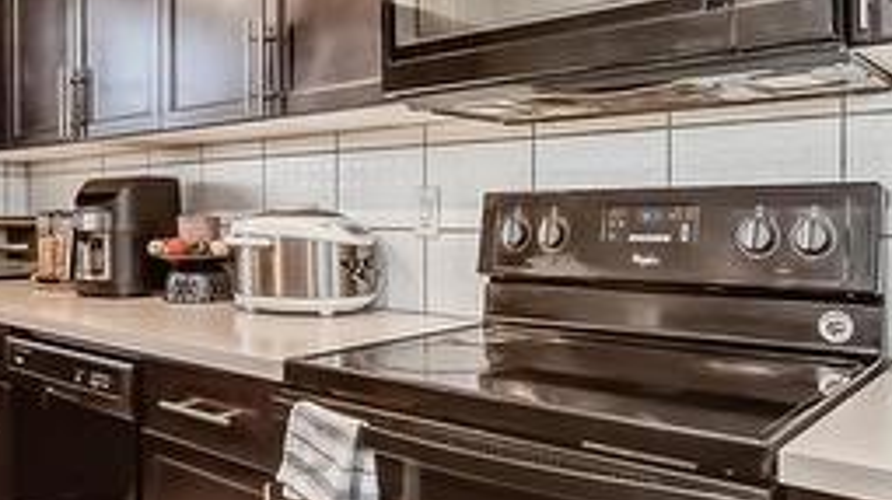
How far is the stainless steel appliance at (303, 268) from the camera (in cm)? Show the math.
Edges: (230, 261), (380, 261)
Actual span ~ 35.6 cm
Apparent span = 380 - 230 = 150 px
Focal length ~ 860 px
Distance = focal length * actual span / apparent span = 860 * 35.6 / 150 = 204.1 cm
